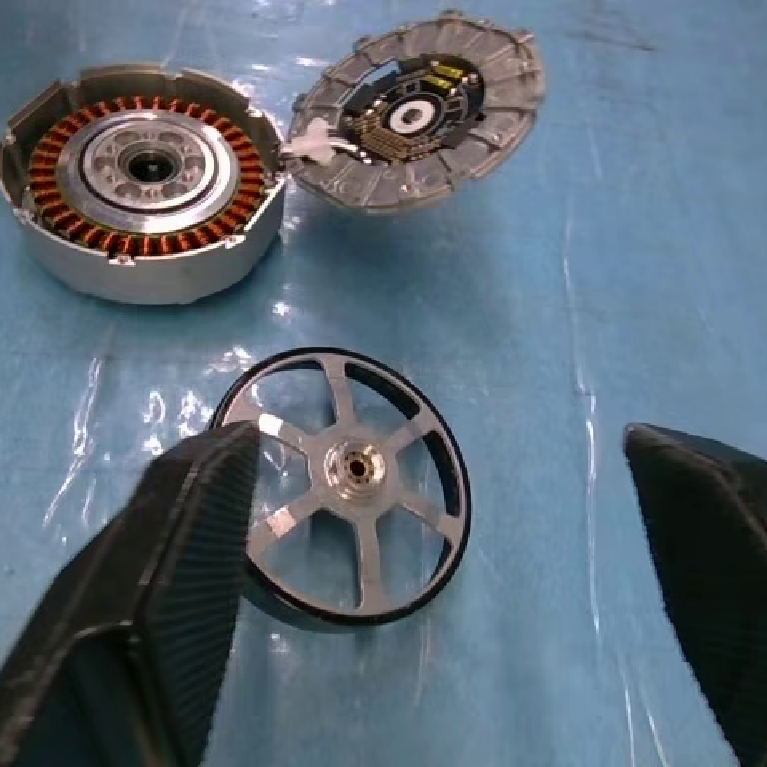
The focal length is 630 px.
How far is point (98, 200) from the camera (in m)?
0.21
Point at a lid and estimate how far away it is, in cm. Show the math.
Pixel: (432, 103)
Opposite edges: (299, 152), (544, 72)
Size in pixels = √((544 - 299)² + (152 - 72)²) = 258 px
Physical size ≈ 8.6 cm
Distance from the camera = focal length × physical size / size in pixels = 630 × 8.6 / 258 = 21.0 cm
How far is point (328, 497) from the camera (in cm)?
18.2
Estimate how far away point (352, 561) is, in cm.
19.6
